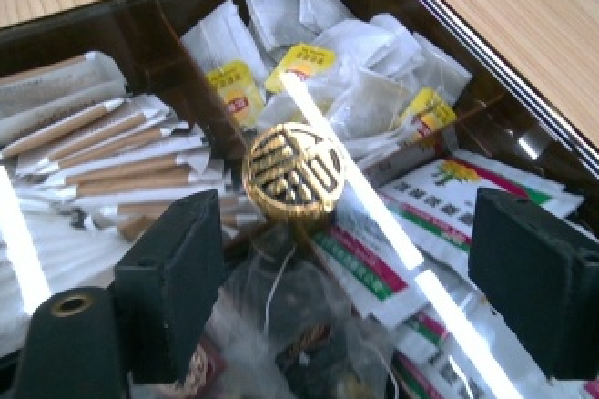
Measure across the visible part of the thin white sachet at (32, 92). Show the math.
True size ≈ 1.5 cm
Edges: (27, 71), (36, 106)
Apparent size = sqrt((36 - 27)^2 + (106 - 71)^2) = 36 px
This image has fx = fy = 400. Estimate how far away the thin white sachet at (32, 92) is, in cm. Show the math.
Depth = focal length * true size / apparent size = 400 * 1.5 / 36 = 16.7 cm
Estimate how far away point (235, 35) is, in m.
0.195
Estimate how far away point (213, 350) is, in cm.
12.0
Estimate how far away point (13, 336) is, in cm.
12.2
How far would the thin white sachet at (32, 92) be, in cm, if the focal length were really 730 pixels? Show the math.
Depth = focal length * true size / apparent size = 730 * 1.5 / 36 = 30.4 cm
